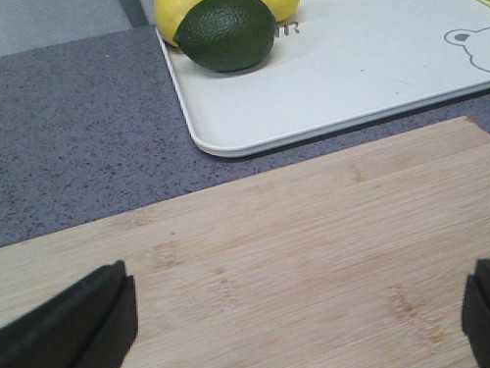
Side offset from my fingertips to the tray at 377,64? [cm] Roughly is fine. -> 8 centimetres right
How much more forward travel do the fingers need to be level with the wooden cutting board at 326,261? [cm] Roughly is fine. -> 12 centimetres
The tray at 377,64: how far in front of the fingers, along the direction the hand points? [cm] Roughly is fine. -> 34 centimetres
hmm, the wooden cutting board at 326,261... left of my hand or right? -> Right
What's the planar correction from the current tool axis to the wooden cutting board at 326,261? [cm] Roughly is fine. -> 2 centimetres right, 5 centimetres down
